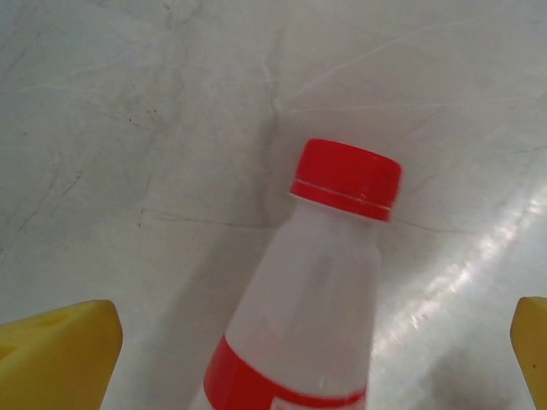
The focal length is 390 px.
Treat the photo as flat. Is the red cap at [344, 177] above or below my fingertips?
above
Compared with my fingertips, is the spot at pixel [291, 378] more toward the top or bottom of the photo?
bottom
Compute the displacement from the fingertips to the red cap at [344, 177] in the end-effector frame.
8 millimetres to the right, 27 millimetres up and 23 millimetres forward
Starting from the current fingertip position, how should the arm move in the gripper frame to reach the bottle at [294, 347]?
5 millimetres to the left, 9 millimetres down and 0 millimetres back
